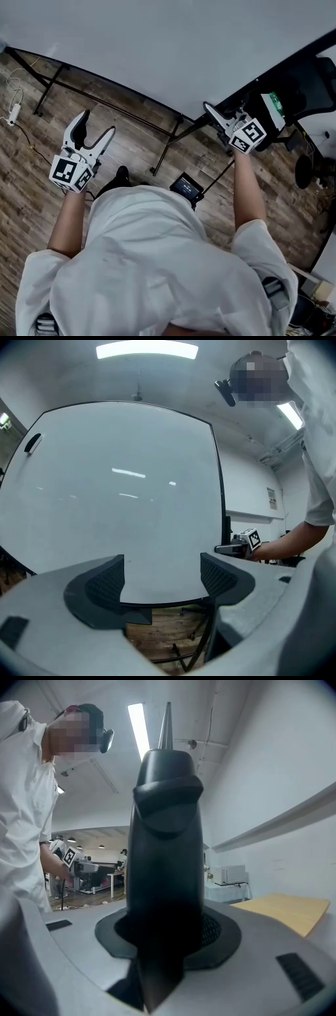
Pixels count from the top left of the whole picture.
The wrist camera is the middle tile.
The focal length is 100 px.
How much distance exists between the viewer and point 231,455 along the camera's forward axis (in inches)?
81.00

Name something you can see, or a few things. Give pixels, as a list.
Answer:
- small dark eraser (34, 442)

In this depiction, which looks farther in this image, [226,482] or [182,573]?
[226,482]

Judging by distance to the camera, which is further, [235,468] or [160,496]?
[235,468]

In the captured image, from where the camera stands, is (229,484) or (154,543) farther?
(229,484)

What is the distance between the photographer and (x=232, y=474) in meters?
1.912

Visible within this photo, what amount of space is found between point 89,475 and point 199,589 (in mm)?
530

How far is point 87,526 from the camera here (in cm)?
22.4

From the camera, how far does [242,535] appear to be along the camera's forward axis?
12.83 inches

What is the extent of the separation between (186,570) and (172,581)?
0.183ft

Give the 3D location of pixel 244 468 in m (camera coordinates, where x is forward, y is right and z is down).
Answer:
(2.036, 1.878, -0.957)

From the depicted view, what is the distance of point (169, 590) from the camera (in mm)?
267

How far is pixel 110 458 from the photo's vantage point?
0.663 feet

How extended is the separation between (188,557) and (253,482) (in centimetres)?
276.0

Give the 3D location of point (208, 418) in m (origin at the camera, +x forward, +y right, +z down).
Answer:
(1.554, 0.850, -1.842)

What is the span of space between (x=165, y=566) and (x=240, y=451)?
10.719 ft

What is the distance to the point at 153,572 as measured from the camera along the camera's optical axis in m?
0.264

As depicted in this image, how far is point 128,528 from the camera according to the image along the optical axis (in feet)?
0.828
